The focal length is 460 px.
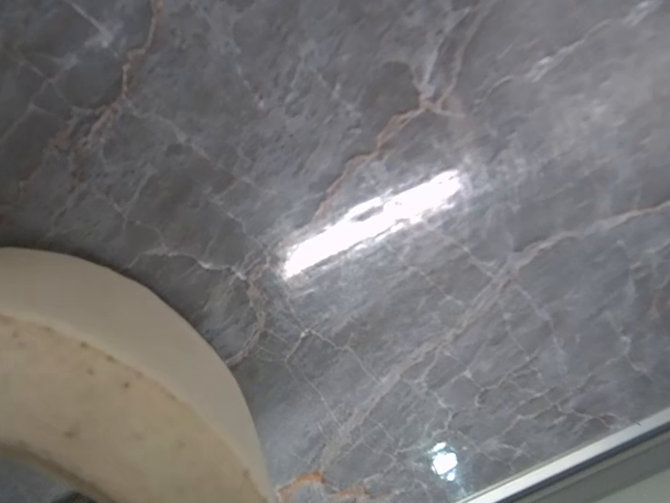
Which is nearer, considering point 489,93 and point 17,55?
point 17,55

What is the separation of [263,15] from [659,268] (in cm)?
11.5

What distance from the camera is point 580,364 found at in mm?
143

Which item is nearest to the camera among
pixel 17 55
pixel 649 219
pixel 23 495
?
pixel 17 55

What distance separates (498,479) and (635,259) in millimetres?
68

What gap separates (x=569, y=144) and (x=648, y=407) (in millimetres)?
83

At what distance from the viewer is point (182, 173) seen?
0.093 meters

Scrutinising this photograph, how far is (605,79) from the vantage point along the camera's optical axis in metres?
0.117

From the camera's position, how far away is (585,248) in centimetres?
13.0

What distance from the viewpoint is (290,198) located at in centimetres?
10.2

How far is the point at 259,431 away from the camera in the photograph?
0.119 metres

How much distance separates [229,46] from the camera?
8.9cm

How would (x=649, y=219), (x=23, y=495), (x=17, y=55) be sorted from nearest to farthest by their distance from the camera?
(x=17, y=55), (x=23, y=495), (x=649, y=219)

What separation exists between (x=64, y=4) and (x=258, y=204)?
0.167 feet

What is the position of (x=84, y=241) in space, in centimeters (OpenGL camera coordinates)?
(-5.3, 0.2, -9.0)

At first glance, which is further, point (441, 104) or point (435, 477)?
point (435, 477)

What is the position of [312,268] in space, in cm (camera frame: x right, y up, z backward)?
(-0.6, -0.4, -10.9)

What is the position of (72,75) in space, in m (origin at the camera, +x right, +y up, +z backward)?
(-0.049, 0.032, -0.080)

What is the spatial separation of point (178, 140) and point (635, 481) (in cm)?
16.9

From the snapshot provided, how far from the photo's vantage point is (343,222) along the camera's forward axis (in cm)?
10.8

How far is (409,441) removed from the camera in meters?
0.135

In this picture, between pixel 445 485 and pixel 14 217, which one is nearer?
pixel 14 217

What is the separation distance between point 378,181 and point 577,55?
0.153 ft
